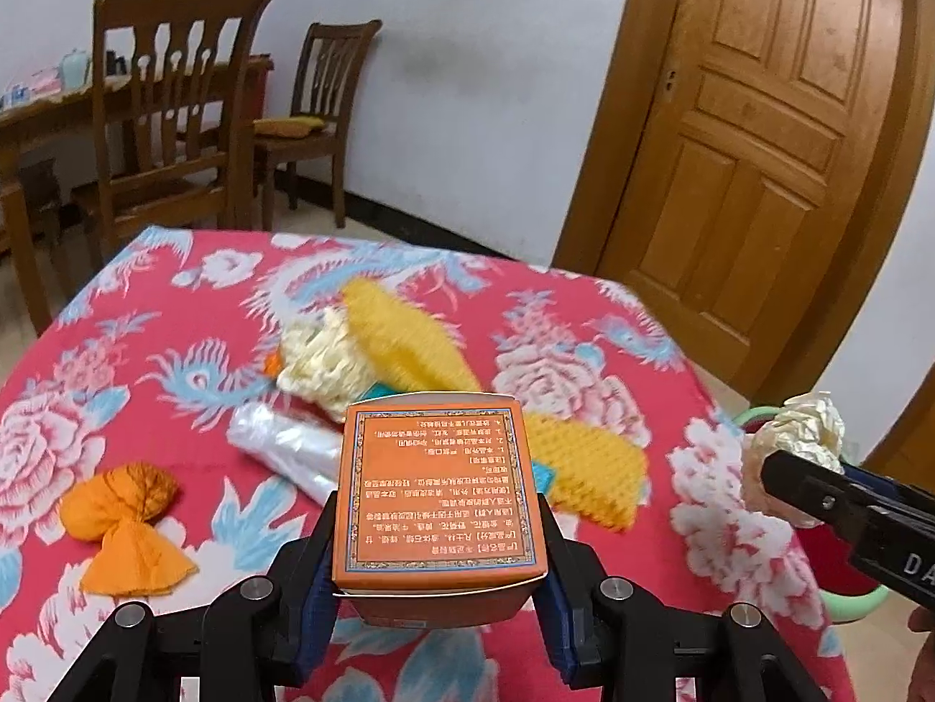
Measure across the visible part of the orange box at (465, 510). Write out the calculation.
Actual size ≈ 4.3 cm
Edges: (336, 510), (537, 510)
Size in pixels = 537 - 336 = 201 px
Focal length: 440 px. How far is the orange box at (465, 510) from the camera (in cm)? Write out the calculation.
Depth = focal length · actual size / size in pixels = 440 · 4.3 / 201 = 9.4 cm
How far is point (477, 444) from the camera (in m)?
0.102
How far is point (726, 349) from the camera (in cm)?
138.8
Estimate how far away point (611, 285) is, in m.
0.476
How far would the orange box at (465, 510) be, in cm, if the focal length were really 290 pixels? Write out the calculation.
Depth = focal length · actual size / size in pixels = 290 · 4.3 / 201 = 6.2 cm
